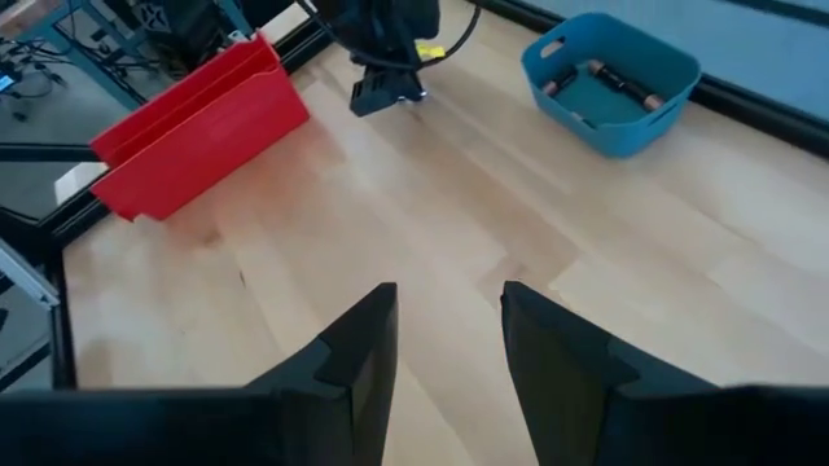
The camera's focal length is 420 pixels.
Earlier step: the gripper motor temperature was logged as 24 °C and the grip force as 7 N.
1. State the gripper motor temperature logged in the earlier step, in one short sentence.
The gripper motor temperature was logged as 24 °C.
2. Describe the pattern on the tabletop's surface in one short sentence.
The tabletop has a pale wood-grain pattern made up of long strips.
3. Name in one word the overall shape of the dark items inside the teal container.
Cylindrical
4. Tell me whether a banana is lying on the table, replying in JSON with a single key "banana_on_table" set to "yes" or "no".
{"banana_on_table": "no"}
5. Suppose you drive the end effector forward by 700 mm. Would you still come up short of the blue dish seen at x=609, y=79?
No
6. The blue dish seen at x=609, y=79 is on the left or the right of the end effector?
Right
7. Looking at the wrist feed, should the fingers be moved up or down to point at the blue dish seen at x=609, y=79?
Up
